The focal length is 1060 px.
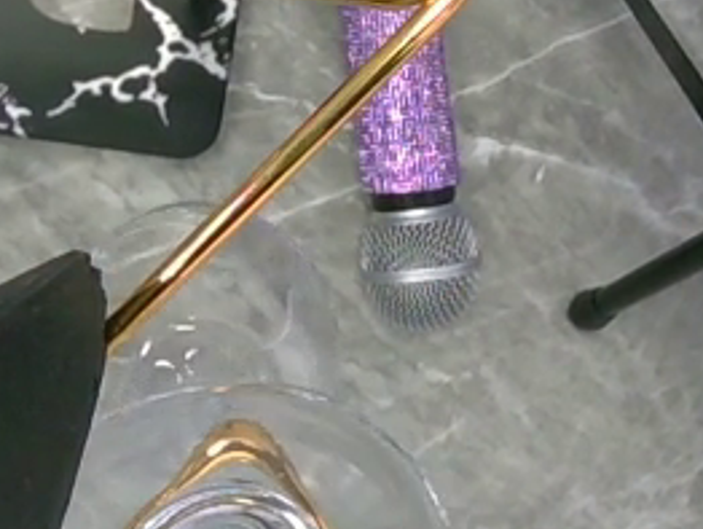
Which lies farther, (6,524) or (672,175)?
(672,175)

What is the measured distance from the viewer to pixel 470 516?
502 millimetres

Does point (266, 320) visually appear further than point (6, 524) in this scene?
Yes

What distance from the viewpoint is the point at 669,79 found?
0.482 metres

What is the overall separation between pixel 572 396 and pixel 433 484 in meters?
0.077

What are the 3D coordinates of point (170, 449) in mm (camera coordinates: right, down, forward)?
(-26, 27, 161)

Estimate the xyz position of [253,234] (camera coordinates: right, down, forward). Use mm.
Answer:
(-41, -13, 452)

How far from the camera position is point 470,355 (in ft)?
1.595

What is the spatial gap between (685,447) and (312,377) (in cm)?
19.5

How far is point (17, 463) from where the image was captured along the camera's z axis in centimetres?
12.6

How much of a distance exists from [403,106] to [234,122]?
2.86 inches

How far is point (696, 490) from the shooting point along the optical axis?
20.88 inches

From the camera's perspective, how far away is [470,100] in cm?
46.2

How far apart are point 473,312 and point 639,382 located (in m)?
0.095

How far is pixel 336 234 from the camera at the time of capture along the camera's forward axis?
1.509 feet

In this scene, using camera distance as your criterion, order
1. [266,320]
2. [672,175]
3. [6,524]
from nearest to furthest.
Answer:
1. [6,524]
2. [266,320]
3. [672,175]

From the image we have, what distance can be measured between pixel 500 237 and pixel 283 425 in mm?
326

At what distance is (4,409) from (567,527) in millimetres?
434

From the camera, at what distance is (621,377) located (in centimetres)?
50.7

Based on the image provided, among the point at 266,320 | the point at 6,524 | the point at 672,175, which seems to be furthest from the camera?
the point at 672,175

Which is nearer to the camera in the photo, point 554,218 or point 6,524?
point 6,524

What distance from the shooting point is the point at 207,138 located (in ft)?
1.377

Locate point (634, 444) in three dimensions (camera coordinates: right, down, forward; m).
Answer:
(0.138, 0.087, 0.516)
